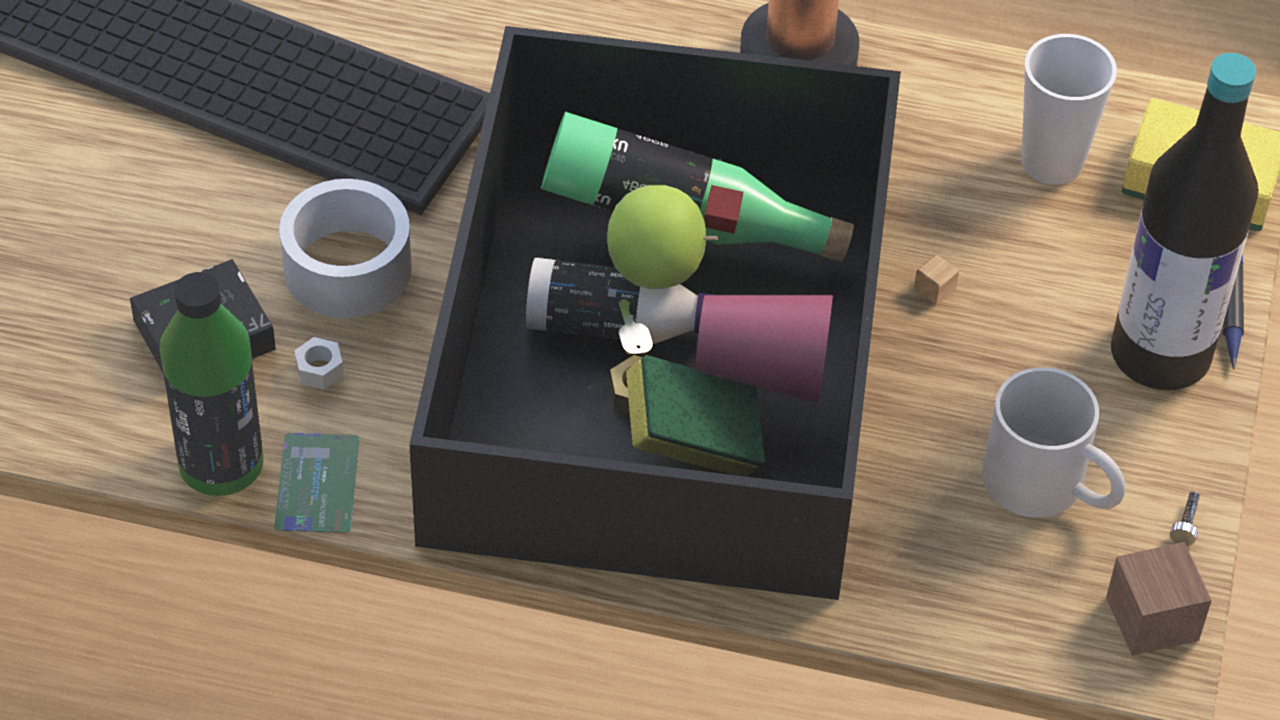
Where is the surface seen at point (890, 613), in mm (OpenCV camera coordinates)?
(174, 176, 2101)

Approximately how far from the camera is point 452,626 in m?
3.001

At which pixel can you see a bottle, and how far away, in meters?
[641, 161], 2.225 meters

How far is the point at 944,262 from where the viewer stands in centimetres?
227.3

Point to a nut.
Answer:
[319,353]

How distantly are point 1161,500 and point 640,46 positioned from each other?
0.514 m

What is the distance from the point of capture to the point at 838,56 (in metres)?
2.387

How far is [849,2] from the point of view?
11.682 ft

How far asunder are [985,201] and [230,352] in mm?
632

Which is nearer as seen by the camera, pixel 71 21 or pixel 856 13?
pixel 71 21

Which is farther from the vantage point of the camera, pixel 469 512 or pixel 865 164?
pixel 865 164

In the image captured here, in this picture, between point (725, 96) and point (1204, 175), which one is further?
point (725, 96)

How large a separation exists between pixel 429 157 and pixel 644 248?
10.06 inches

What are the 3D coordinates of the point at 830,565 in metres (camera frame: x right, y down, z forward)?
(0.131, 0.141, 2.076)

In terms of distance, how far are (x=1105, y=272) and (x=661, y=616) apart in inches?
18.31

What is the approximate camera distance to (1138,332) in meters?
2.197

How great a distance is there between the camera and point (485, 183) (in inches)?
87.11

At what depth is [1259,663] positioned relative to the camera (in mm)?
2997

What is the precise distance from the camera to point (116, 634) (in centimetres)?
298.5
